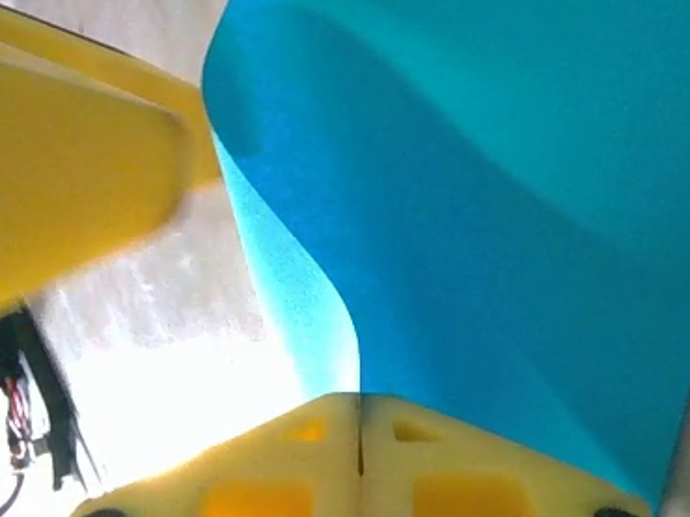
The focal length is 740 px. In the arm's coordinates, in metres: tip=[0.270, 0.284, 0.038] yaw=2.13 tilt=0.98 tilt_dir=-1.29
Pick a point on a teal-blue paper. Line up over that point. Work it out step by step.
Teal-blue paper: pixel (491, 53)
Going straight down, the gripper lands at: (501, 372)
Offset right in the image ≈ -0.004 m
Offset up in the image ≈ 0.047 m
Image right, in the arm's axes = (cos(yaw), sin(yaw)) = (cos(2.13), sin(2.13)) = (-0.531, 0.848)
Image up, in the arm's axes = (-sin(yaw), cos(yaw)) = (-0.848, -0.531)
Move = offset right · image right + offset up · image up = -0.004 · (-0.531, 0.848) + 0.047 · (-0.848, -0.531) = (-0.038, -0.028) m
Goal = tip + move = (0.270, 0.284) + (-0.038, -0.028) = (0.232, 0.256) m
Distance to move = √((-0.038)² + (-0.028)²) = 0.047 m
Lined up already (within 0.02 m)? 0.047 ≥ 0.02, so no
